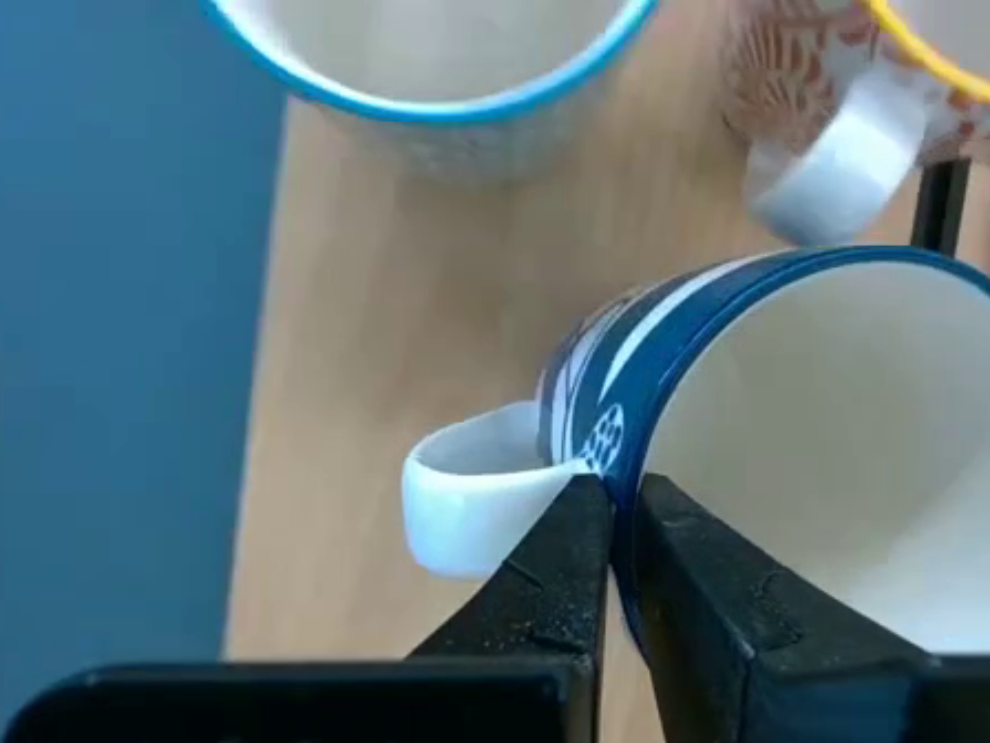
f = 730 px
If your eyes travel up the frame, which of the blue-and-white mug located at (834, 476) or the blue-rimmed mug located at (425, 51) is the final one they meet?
The blue-rimmed mug
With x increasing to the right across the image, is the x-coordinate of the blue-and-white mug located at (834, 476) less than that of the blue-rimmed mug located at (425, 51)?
No
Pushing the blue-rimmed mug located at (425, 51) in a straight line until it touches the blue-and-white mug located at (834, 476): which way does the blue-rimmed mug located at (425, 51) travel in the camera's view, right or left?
Right
